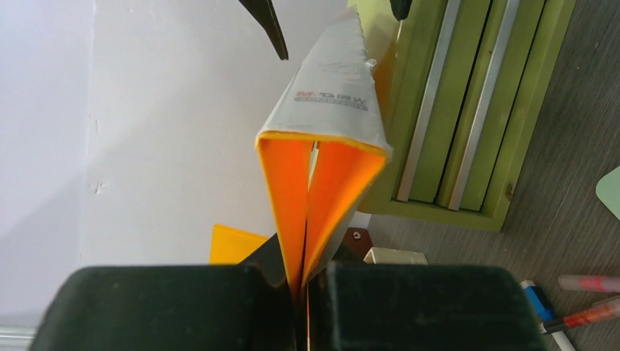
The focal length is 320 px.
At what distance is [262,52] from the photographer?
0.585 m

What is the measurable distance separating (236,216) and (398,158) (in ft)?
1.486

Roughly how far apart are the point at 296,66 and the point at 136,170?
375 mm

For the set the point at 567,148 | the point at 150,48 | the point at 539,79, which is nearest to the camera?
the point at 567,148

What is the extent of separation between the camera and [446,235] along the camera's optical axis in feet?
1.460

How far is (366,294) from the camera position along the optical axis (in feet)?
0.106

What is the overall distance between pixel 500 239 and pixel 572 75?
182mm

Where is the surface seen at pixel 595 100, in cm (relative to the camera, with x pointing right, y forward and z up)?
(25.7, 28.2, 6.8)

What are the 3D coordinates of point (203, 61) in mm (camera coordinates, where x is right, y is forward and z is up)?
(-195, 578, 210)

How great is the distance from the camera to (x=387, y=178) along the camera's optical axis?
31.5cm

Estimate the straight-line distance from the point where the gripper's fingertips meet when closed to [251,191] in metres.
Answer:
0.533

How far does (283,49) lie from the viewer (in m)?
0.210

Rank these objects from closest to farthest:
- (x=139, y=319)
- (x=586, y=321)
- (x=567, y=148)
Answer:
(x=139, y=319) < (x=586, y=321) < (x=567, y=148)

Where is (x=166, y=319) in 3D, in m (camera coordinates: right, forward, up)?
(-0.014, 0.031, -0.014)

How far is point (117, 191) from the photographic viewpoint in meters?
0.632

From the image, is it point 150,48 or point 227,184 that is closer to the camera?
point 150,48

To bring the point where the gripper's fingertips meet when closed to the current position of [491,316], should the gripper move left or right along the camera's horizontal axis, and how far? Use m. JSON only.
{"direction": "right", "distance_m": 0.021}

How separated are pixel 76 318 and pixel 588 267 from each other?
354 millimetres

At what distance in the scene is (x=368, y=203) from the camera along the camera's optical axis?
1.031 ft

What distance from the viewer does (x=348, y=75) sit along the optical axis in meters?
0.095

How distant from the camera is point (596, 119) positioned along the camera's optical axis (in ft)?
0.913

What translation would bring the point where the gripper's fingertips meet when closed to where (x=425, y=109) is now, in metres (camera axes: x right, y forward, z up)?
(0.116, 0.160, 0.084)

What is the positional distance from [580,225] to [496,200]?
80mm

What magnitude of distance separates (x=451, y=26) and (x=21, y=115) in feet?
2.330

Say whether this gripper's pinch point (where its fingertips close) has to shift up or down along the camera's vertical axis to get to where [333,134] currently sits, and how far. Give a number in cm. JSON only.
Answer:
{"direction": "up", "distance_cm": 2.7}

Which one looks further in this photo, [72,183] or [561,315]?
[72,183]

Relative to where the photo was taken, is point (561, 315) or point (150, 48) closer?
point (561, 315)
